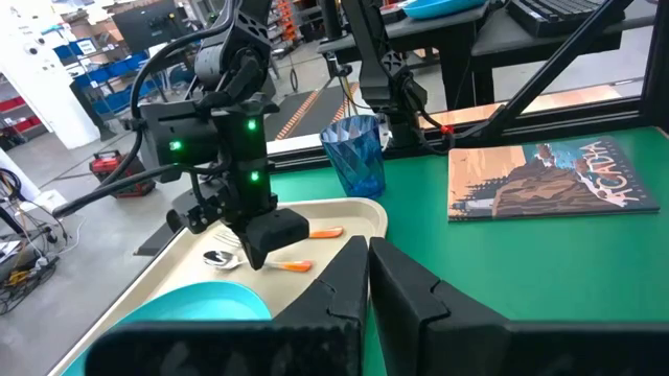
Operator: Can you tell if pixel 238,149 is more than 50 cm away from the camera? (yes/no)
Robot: No.
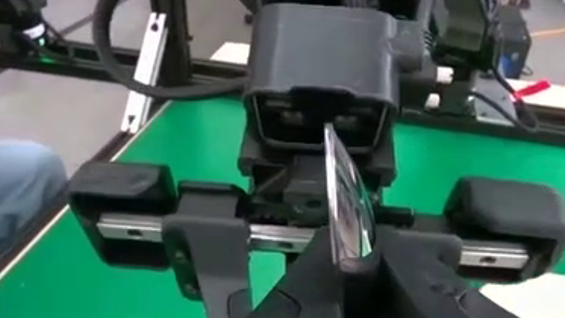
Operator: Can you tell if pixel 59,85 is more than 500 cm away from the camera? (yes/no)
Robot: No.
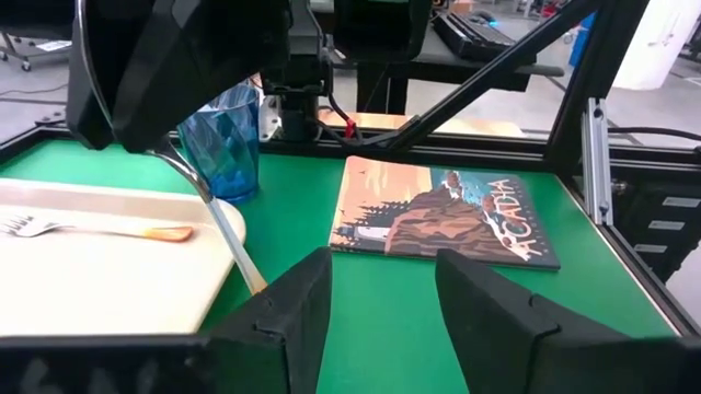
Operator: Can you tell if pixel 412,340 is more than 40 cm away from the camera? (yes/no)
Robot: No.
